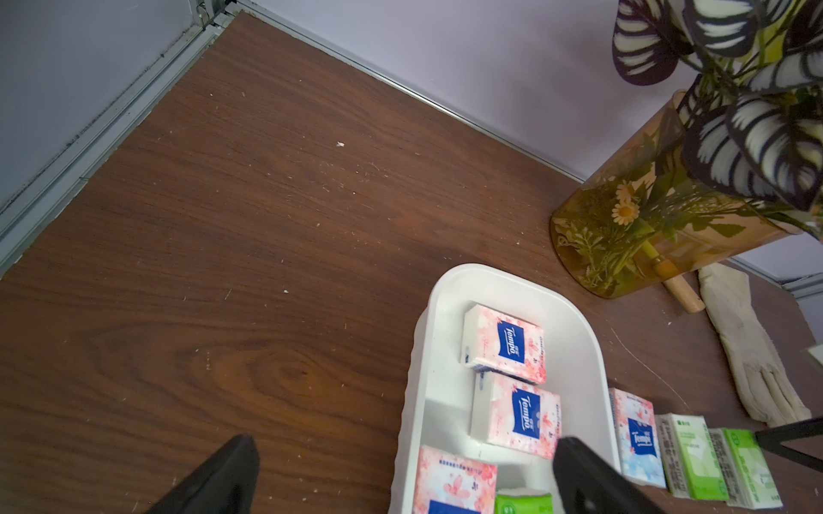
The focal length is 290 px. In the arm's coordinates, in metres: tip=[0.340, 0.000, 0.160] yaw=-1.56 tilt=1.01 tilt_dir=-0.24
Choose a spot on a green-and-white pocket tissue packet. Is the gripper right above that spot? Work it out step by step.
Green-and-white pocket tissue packet: pixel (738, 452)
Spot straight below the gripper: (341, 446)
Error right in the picture: about 0.434 m
Error up in the picture: about -0.009 m
Picture right, in the arm's axes = (cos(yaw), sin(yaw)) = (cos(-1.56), sin(-1.56)) = (0.011, -1.000)
Picture up, in the arm's axes = (-sin(yaw), cos(yaw)) = (1.000, 0.011)
Move = error right * picture right + error up * picture up = 0.434 * (0.011, -1.000) + (-0.009) * (1.000, 0.011) = (-0.004, -0.434) m
Target = tip + move = (0.340, 0.000) + (-0.004, -0.434) = (0.336, -0.434) m
Distance to move = sqrt((-0.004)^2 + (-0.434)^2) = 0.434 m
Lined up (within 0.02 m)? 0.434 >= 0.02, so no
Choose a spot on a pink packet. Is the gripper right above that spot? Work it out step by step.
Pink packet: pixel (455, 484)
Spot straight below the gripper: (341, 446)
Error right in the picture: about 0.064 m
Error up in the picture: about -0.021 m
Picture right, in the arm's axes = (cos(yaw), sin(yaw)) = (cos(-1.56), sin(-1.56)) = (0.011, -1.000)
Picture up, in the arm's axes = (-sin(yaw), cos(yaw)) = (1.000, 0.011)
Move = error right * picture right + error up * picture up = 0.064 * (0.011, -1.000) + (-0.021) * (1.000, 0.011) = (-0.020, -0.064) m
Target = tip + move = (0.340, 0.000) + (-0.020, -0.064) = (0.320, -0.064) m
Distance to move = sqrt((-0.020)^2 + (-0.064)^2) = 0.067 m
Lined up (within 0.02 m)? 0.067 >= 0.02, so no
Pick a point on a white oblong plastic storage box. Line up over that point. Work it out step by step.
White oblong plastic storage box: pixel (435, 422)
Spot straight below the gripper: (341, 446)
Error right in the picture: about 0.075 m
Error up in the picture: about 0.016 m
Picture right, in the arm's axes = (cos(yaw), sin(yaw)) = (cos(-1.56), sin(-1.56)) = (0.011, -1.000)
Picture up, in the arm's axes = (-sin(yaw), cos(yaw)) = (1.000, 0.011)
Move = error right * picture right + error up * picture up = 0.075 * (0.011, -1.000) + 0.016 * (1.000, 0.011) = (0.017, -0.075) m
Target = tip + move = (0.340, 0.000) + (0.017, -0.075) = (0.357, -0.075) m
Distance to move = sqrt(0.017^2 + (-0.075)^2) = 0.077 m
Lined up to begin with (within 0.02 m)? 0.077 >= 0.02, so no
